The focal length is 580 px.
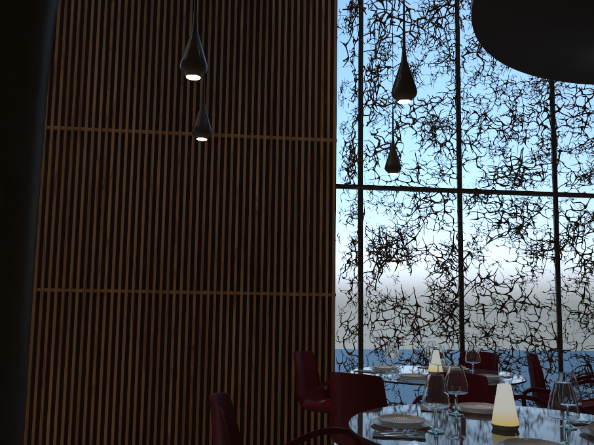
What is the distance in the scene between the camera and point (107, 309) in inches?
265

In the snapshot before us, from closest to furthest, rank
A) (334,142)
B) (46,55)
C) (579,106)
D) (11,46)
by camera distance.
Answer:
(11,46) < (46,55) < (334,142) < (579,106)

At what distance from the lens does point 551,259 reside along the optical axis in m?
7.54

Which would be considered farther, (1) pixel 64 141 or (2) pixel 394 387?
(2) pixel 394 387

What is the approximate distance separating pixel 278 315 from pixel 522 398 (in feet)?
9.86

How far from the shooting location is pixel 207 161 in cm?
711

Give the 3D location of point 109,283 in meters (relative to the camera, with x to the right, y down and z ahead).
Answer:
(-2.19, 0.72, 6.77)

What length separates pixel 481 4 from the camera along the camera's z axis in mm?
4693

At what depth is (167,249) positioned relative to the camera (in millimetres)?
6904

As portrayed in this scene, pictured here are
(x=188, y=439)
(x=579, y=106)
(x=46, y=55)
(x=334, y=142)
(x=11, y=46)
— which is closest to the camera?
(x=11, y=46)

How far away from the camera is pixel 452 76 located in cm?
807

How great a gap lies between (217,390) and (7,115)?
573 centimetres

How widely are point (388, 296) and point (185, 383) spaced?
2.65m

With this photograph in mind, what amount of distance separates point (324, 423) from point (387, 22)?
5.35 m

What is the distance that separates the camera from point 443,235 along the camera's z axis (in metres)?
7.73

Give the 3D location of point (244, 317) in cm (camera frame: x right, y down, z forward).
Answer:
(-62, 114, 688)

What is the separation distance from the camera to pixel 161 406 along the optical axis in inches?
261

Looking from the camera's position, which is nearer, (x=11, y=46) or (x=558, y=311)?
(x=11, y=46)

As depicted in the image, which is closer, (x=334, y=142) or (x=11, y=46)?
(x=11, y=46)

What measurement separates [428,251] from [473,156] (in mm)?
1460

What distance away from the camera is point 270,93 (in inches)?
288

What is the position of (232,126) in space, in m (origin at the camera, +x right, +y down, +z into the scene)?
(-0.79, -1.17, 7.15)

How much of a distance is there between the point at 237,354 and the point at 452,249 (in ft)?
9.60
